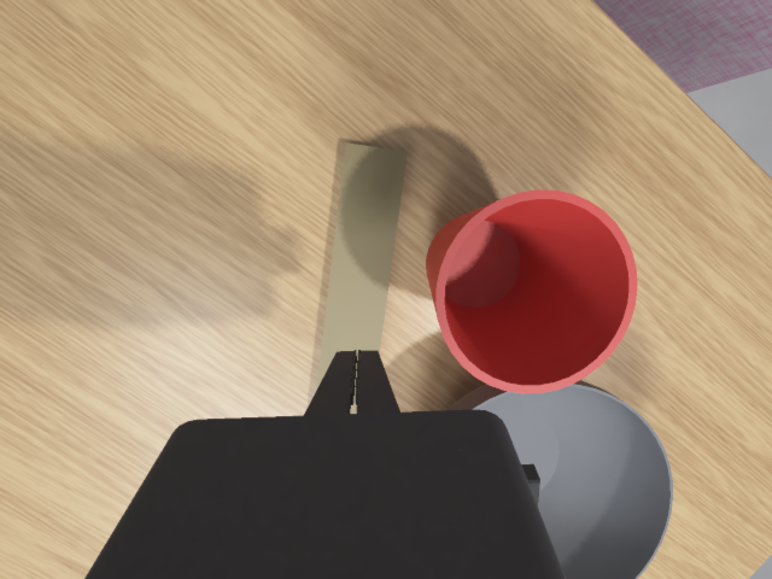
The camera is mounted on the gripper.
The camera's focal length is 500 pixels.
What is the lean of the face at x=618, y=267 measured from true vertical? around 8 degrees
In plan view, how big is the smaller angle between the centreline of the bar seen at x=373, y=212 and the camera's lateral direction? around 82 degrees
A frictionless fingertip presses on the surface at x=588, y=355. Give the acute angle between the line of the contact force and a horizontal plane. around 8 degrees
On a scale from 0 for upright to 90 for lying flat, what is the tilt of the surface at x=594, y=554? around 25 degrees
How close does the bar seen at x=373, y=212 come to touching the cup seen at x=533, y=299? around 1.6 centimetres
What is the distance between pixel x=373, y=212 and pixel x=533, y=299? around 8.4 centimetres
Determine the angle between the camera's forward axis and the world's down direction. around 12 degrees
